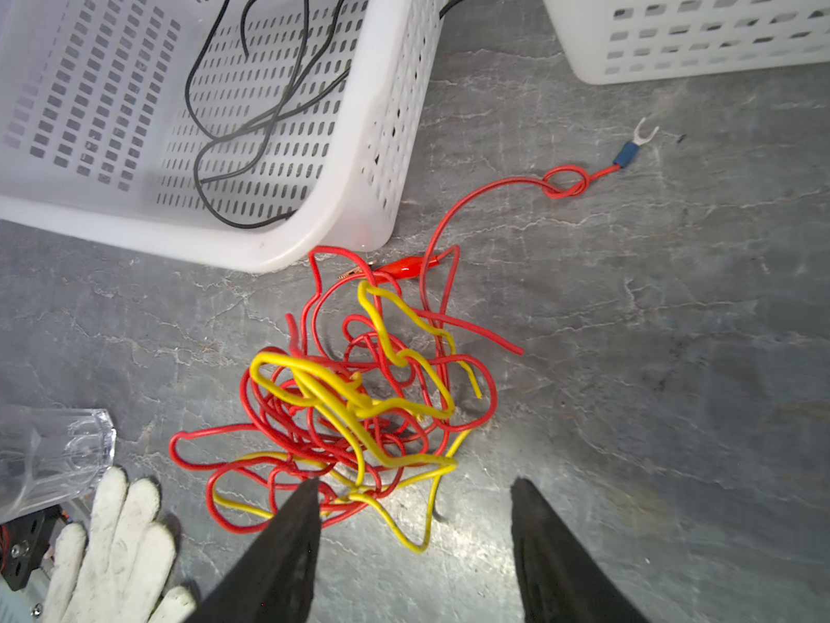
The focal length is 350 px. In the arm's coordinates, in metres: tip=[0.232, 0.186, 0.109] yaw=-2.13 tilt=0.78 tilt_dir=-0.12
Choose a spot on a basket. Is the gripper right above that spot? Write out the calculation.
Basket: pixel (85, 141)
Where the gripper would land: (484, 443)
Error right in the image ≈ -0.318 m
Error up in the image ≈ 0.218 m
Image right, in the arm's axes = (cos(yaw), sin(yaw)) = (cos(-2.13), sin(-2.13)) = (-0.531, -0.848)
Image up, in the arm's axes = (-sin(yaw), cos(yaw)) = (0.848, -0.531)
Move = error right * image right + error up * image up = -0.318 * (-0.531, -0.848) + 0.218 * (0.848, -0.531) = (0.354, 0.154) m
Target = tip + move = (0.232, 0.186) + (0.354, 0.154) = (0.586, 0.340) m
Length of the move = sqrt(0.354^2 + 0.154^2) = 0.386 m
Lined up (within 0.02 m)? 0.386 >= 0.02, so no
